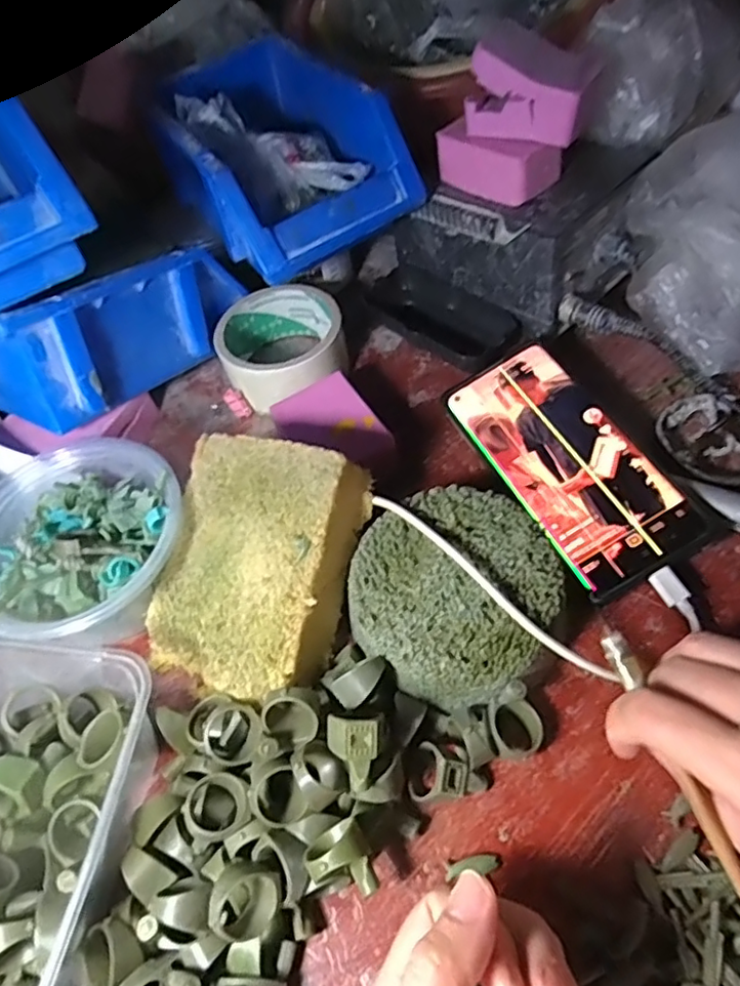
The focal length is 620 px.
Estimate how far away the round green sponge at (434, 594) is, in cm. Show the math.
Edge pixels: (449, 485), (449, 711)
Real span parallel to the image plane: about 11.1 cm
Apparent span = 711 - 485 = 226 px
Depth = focal length * real span / apparent span = 620 * 11.1 / 226 = 30.5 cm
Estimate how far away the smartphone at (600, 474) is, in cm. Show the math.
Edge pixels: (498, 363), (661, 568)
Real span parallel to the image plane: about 15.1 cm
Apparent span = sqrt((661 - 498)^2 + (568 - 363)^2) = 262 px
Depth = focal length * real span / apparent span = 620 * 15.1 / 262 = 35.7 cm
